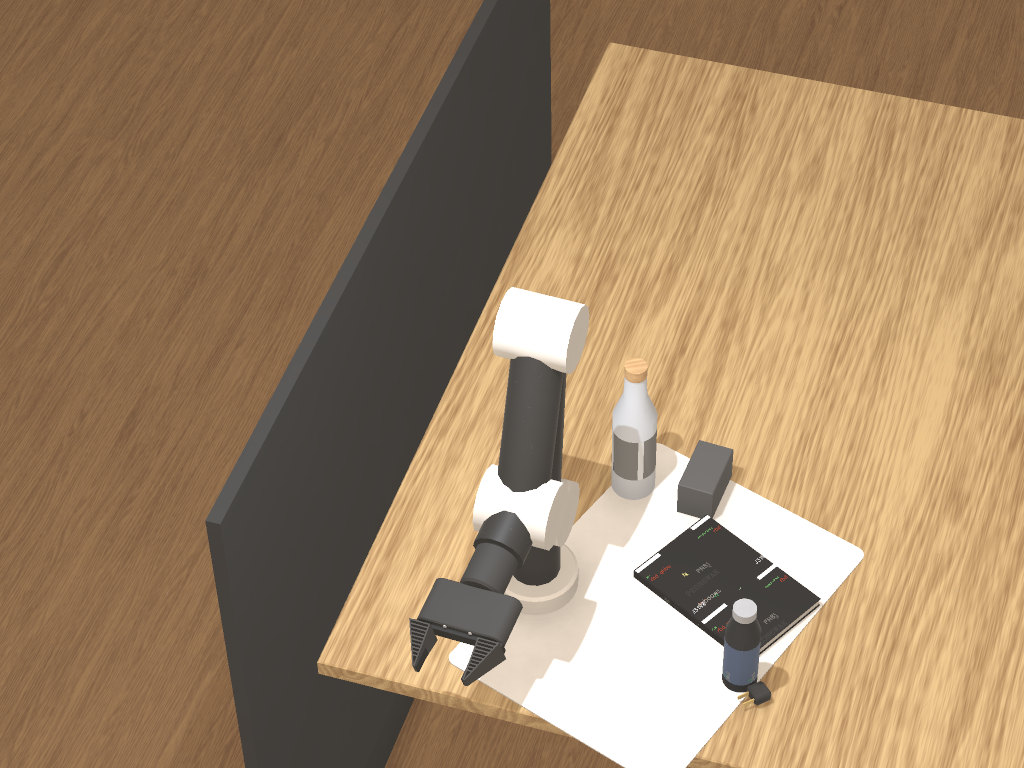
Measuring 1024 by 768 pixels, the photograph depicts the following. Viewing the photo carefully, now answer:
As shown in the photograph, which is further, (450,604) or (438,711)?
(438,711)

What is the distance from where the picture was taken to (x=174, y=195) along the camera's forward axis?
514.0cm

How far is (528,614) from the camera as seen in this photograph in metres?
3.30

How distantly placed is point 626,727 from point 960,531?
0.56m

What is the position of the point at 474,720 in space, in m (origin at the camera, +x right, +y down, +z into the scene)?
(-0.063, 0.563, 4.212)

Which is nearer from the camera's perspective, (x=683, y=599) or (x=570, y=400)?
(x=683, y=599)

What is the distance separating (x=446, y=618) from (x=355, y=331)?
59.8 centimetres

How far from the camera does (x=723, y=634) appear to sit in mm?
3256

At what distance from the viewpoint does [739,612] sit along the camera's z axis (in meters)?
3.12

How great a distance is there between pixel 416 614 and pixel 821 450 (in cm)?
62.3

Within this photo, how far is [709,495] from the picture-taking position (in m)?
3.37

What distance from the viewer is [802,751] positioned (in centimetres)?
314.5

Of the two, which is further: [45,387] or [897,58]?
[897,58]

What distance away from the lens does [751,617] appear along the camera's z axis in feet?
10.21

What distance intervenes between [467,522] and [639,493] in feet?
0.78

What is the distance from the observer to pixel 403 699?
13.693 feet

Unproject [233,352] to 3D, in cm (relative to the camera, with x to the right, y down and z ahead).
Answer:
(-53.3, -6.0, 482.4)
